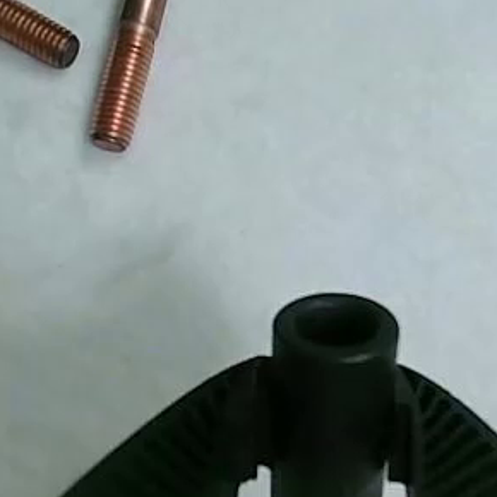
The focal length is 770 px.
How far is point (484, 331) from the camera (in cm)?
18.2
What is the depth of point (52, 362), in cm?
17.1
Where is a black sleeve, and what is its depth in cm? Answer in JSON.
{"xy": [335, 412], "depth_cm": 12.0}
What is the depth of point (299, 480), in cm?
12.8
